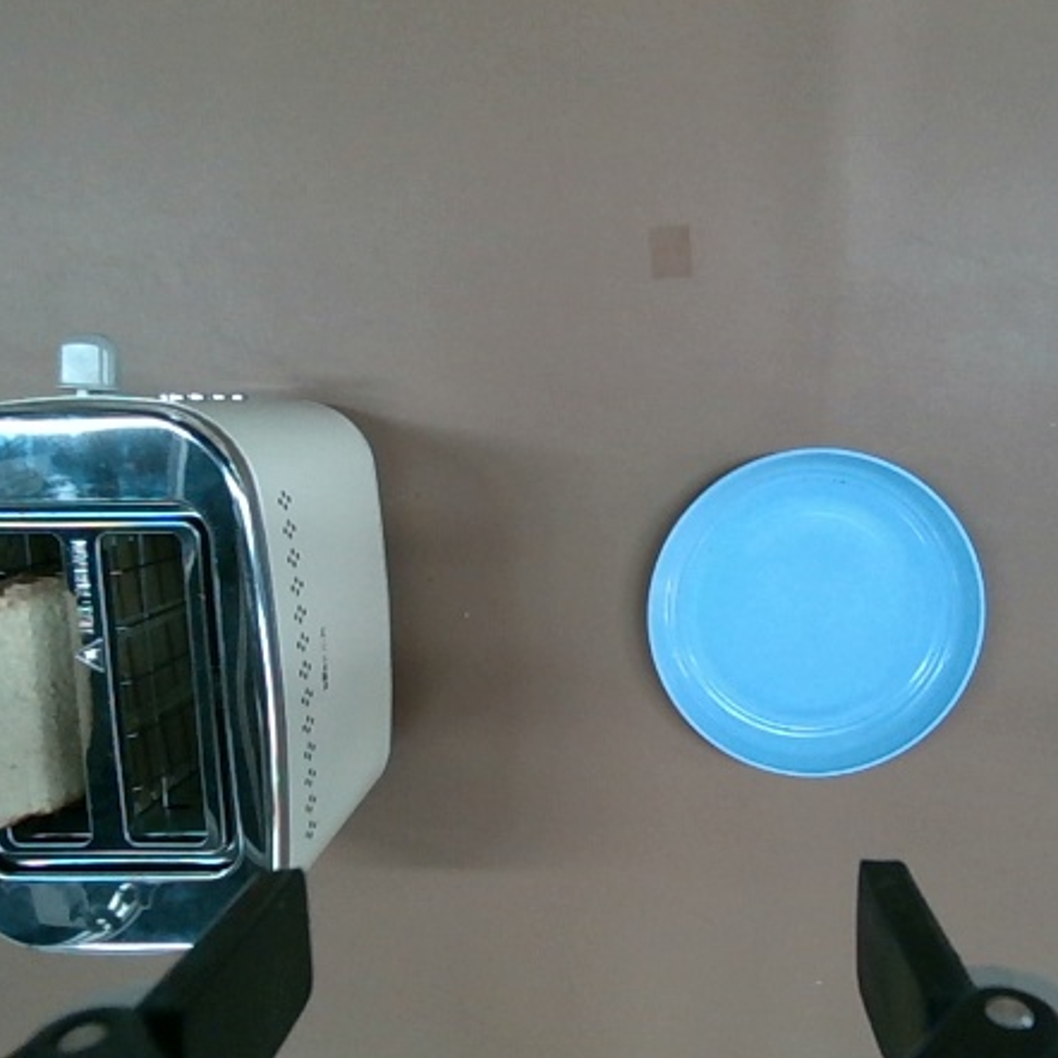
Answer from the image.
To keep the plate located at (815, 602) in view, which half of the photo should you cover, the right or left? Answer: left
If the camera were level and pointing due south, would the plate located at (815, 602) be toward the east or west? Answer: west
